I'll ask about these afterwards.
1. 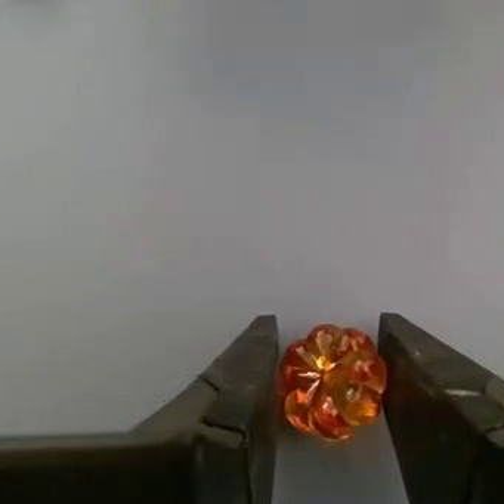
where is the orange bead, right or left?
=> right
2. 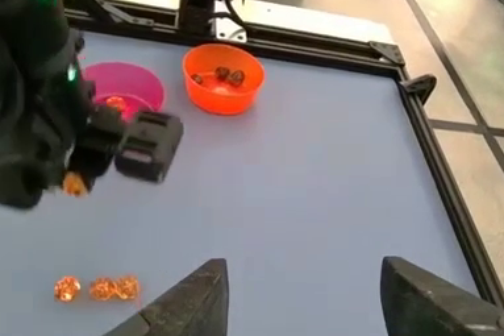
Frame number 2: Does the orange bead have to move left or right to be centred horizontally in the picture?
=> right
